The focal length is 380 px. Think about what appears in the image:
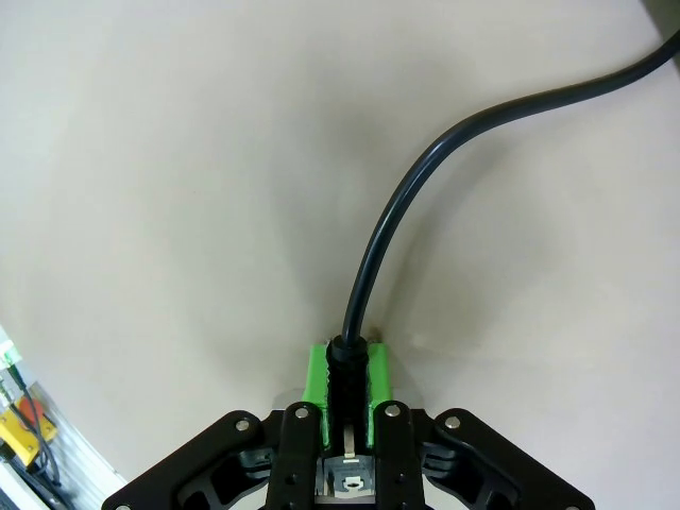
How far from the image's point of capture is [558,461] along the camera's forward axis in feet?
0.55

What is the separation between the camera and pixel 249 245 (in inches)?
5.87

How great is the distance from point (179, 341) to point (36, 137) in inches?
5.16

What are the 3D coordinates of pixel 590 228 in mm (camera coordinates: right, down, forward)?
(98, -14, 129)

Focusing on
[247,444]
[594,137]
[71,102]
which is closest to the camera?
[247,444]

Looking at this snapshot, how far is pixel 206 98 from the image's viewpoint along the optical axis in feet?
0.44

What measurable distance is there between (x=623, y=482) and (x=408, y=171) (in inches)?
9.38

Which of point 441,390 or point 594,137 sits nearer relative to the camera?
point 594,137

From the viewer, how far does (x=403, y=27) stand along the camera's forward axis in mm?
116

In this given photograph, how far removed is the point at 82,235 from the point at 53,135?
2.10 inches

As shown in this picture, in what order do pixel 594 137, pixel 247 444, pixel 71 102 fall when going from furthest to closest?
pixel 71 102 → pixel 594 137 → pixel 247 444

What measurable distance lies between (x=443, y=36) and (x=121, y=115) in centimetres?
13.3

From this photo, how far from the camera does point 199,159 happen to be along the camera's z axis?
0.14 metres

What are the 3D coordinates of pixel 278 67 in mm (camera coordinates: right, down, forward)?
(-22, -72, 126)

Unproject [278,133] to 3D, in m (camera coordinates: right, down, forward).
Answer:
(-0.022, -0.048, 0.134)

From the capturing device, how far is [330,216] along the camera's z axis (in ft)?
0.46

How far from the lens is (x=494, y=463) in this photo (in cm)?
8.0

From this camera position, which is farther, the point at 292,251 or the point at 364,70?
the point at 292,251

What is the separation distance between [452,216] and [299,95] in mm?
71

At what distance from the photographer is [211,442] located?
92mm

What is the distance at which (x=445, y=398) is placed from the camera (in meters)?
0.16

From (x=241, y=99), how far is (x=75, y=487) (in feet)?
2.31
